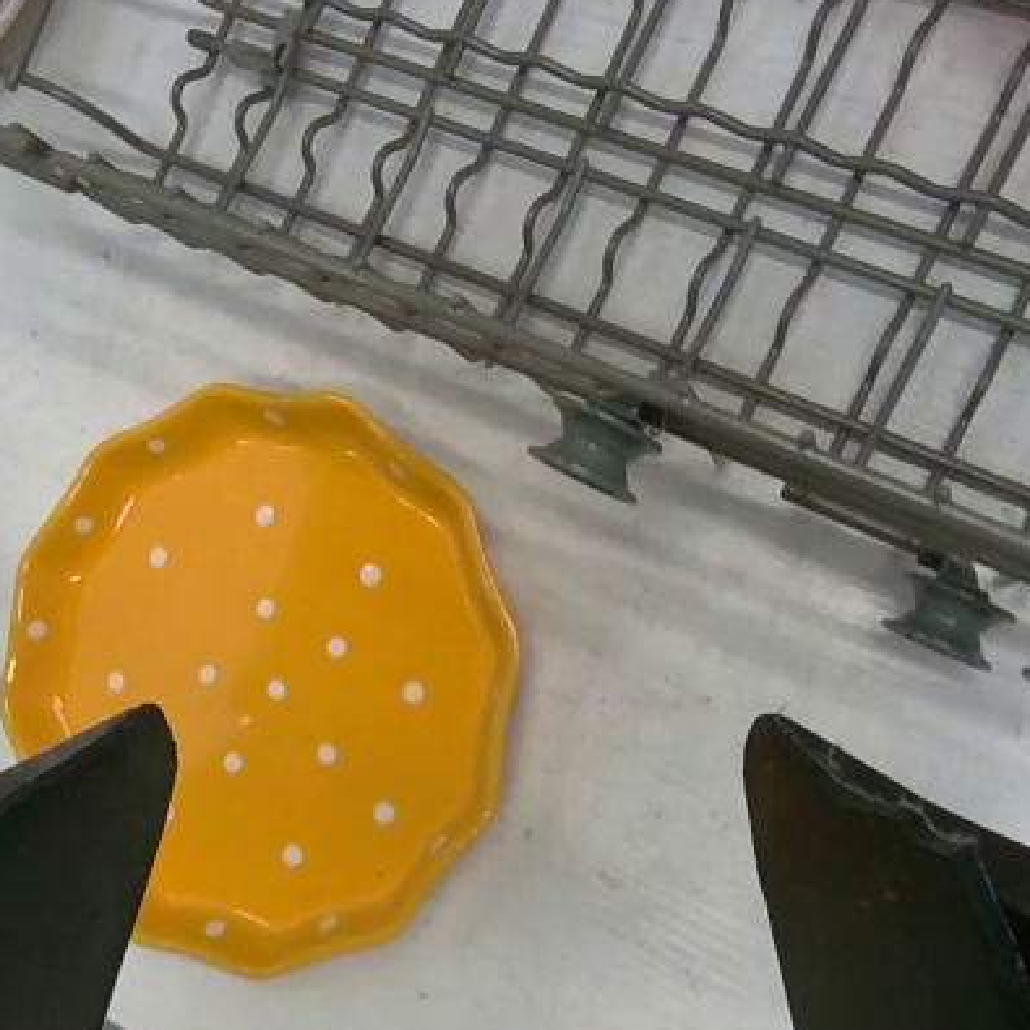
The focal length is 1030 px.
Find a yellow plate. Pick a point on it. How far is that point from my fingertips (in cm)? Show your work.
Where the fingertips would meet: pixel (455, 739), depth ≈ 14.9 cm
Yellow plate: pixel (251, 564), depth ≈ 35.7 cm
Forward = object depth − fingertip depth = 35.7 − 14.9 = 20.8 cm
Right of the fingertips ≈ -8.0 cm
Down from the fingertips ≈ -3.8 cm
Distance = √(forward² + right² + down²) = √(20.8² + (-8.0)² + (-3.8)²) = 22.6 cm
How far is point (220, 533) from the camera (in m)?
0.361
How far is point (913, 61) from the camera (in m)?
0.298
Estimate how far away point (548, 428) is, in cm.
33.4
